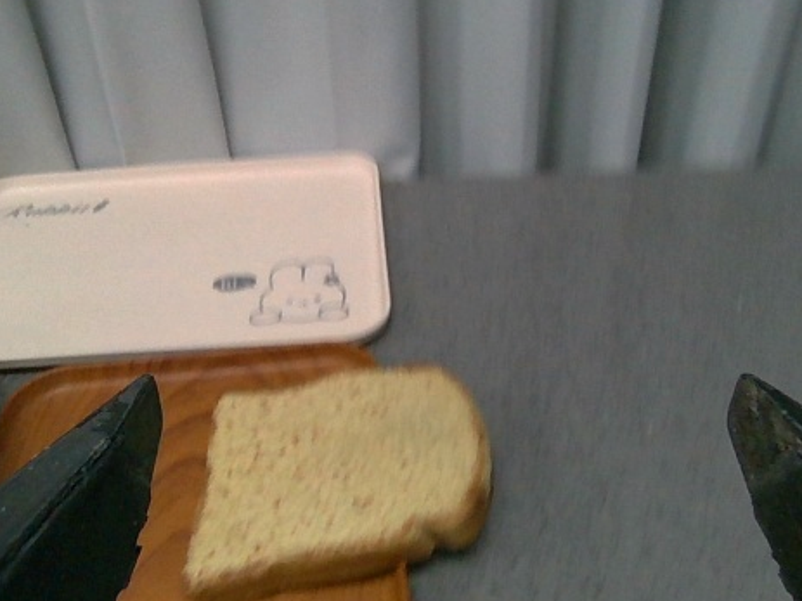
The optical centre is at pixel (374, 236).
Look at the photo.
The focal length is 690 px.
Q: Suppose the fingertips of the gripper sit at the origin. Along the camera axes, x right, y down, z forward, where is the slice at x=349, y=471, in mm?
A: -21, 91, 230
